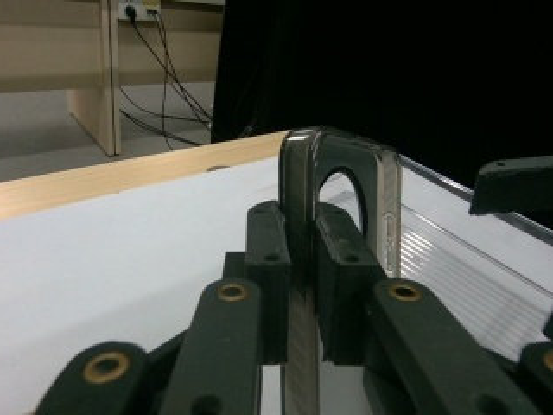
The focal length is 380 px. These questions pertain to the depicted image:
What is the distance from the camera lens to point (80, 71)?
1.457 meters

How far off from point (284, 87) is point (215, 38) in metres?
0.496

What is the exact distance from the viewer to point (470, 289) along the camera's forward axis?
34.7 cm

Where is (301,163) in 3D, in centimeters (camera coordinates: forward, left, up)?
(10.2, -0.7, 1.2)

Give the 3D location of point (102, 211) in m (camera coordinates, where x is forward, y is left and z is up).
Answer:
(0.356, 0.168, -0.004)

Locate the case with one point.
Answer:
[301, 260]

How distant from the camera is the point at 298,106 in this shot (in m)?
1.440

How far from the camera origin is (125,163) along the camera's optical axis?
1.536 feet

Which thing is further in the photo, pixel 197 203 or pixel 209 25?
pixel 209 25

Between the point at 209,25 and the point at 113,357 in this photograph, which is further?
the point at 209,25

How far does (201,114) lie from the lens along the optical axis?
211.6cm

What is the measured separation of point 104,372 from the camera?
56 mm

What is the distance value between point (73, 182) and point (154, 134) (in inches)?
64.20

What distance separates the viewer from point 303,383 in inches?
3.86

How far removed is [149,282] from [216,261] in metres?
0.061

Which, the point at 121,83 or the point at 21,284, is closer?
the point at 21,284

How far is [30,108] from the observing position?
198.1 cm

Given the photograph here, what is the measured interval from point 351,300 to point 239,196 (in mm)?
353
